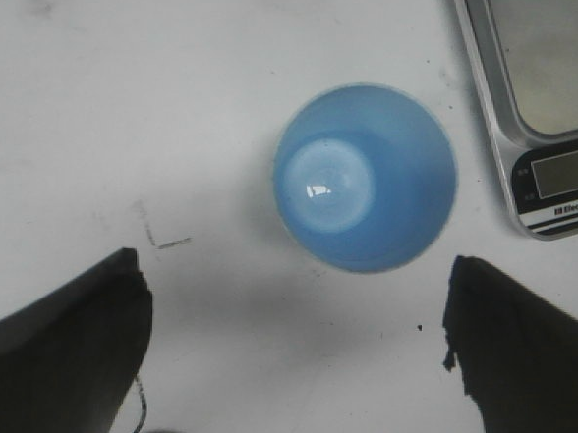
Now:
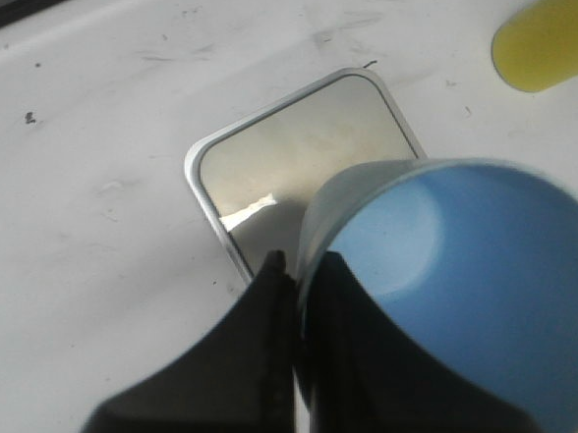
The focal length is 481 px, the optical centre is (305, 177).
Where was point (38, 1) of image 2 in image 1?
out of view
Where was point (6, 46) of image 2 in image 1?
out of view
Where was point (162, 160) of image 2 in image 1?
out of view
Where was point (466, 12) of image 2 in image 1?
out of view
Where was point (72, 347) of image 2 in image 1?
[268, 75]
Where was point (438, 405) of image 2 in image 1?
on the gripper
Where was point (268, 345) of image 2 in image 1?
on the gripper
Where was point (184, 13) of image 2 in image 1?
out of view
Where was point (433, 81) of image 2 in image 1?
out of view
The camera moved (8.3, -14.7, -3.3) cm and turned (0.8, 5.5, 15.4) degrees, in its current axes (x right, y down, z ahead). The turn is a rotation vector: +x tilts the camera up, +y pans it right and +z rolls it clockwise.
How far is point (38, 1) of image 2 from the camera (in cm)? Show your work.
In image 1: out of view, so can't triangulate
Depth by eye: about 32.4 cm
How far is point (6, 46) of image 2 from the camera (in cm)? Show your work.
In image 1: out of view, so can't triangulate
Depth by eye: about 31.6 cm
